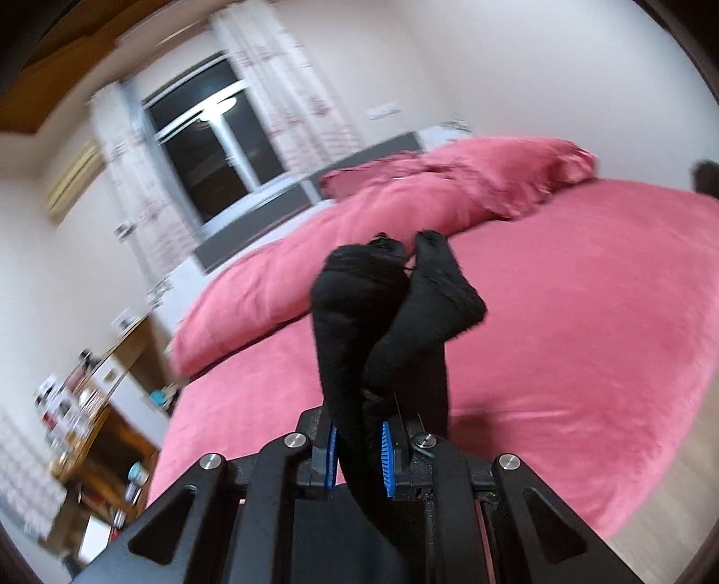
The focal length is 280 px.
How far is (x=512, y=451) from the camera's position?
0.246m

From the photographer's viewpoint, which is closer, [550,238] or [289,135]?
[550,238]

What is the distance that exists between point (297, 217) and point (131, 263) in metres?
1.449

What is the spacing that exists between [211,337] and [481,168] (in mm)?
957

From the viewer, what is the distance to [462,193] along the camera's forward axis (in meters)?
0.720

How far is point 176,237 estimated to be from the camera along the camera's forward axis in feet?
5.346

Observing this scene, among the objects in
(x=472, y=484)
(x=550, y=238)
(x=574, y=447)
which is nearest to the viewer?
(x=472, y=484)

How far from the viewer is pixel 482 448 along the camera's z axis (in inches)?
10.57

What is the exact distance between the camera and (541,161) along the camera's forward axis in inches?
24.55

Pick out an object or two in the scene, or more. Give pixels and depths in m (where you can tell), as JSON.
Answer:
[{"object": "bed", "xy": [562, 315], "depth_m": 0.357}, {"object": "pants", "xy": [387, 306]}]

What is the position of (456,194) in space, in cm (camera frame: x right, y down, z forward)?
(28.2, -34.5, 72.4)

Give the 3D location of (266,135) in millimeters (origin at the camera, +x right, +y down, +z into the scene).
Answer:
(-709, -1338, 1698)

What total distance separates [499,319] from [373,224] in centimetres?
46.9

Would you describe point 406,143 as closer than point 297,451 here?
No

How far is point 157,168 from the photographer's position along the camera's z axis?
1436 mm

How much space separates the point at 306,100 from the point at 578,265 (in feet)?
6.498

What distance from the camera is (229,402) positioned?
0.607m

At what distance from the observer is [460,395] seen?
1.140 feet
